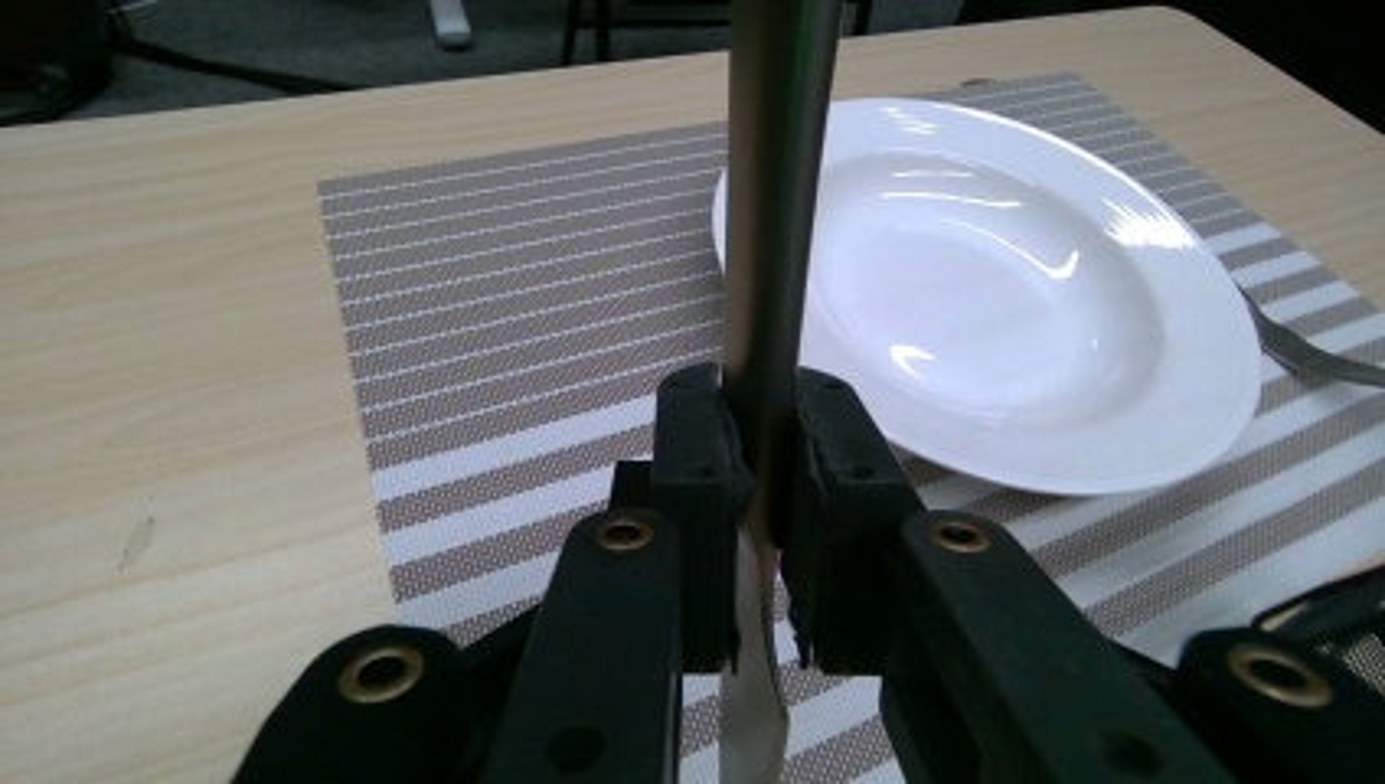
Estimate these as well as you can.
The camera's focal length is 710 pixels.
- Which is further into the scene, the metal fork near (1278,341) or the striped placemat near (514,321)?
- The more distant is the metal fork.
